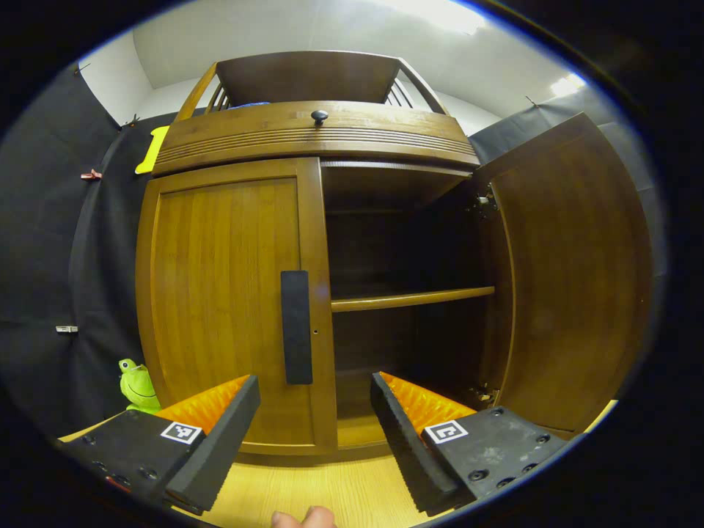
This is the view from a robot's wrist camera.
In this image, which is closer: point <303, 427> or point <375, 361>? Tell me briefly. The nearer to the camera, of point <303, 427> and point <375, 361>, is point <303, 427>.
In this image, which is closer: point <230, 123> or point <155, 325>? Tell me briefly. The nearer to the camera, of point <230, 123> and point <155, 325>, is point <155, 325>.
Point <366, 147> — depth? Tell me briefly. Measured from the camera, point <366, 147> is 312 mm away.
Please give distance of point <231, 171> from point <230, 123>. Tell me briefly. The distance of point <231, 171> from point <230, 123> is about 124 mm.
